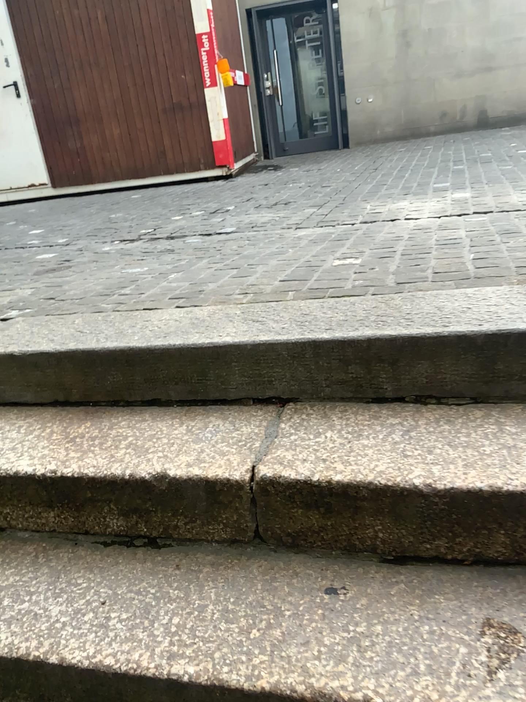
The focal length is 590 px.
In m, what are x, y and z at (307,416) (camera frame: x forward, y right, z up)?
(1.34, 0.10, -0.17)

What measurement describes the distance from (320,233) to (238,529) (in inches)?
80.4

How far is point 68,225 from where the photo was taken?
4742 mm

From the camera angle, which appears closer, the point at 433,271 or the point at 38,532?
the point at 38,532

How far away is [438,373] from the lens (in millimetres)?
1271

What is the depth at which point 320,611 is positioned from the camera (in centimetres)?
101

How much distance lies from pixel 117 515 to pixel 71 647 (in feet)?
0.92

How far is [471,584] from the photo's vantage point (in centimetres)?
102

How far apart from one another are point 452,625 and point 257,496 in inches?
15.9

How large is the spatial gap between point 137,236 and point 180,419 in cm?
258

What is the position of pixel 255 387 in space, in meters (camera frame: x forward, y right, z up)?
(1.40, -0.02, -0.10)

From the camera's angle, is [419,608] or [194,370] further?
[194,370]

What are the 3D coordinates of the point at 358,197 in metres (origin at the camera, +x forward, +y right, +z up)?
(4.07, 0.68, 1.01)

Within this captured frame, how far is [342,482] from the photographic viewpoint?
1.05 m

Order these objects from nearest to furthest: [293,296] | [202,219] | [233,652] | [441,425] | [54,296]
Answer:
[233,652]
[441,425]
[293,296]
[54,296]
[202,219]

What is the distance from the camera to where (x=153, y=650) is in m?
0.97

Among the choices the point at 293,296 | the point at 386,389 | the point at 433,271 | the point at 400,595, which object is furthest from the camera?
the point at 433,271

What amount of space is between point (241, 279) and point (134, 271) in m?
0.70

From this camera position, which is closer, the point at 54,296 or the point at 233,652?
the point at 233,652

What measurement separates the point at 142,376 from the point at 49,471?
1.05ft

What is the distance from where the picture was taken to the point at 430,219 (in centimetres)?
294

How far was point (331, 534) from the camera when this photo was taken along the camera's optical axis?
111 centimetres

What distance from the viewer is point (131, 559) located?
4.01 ft
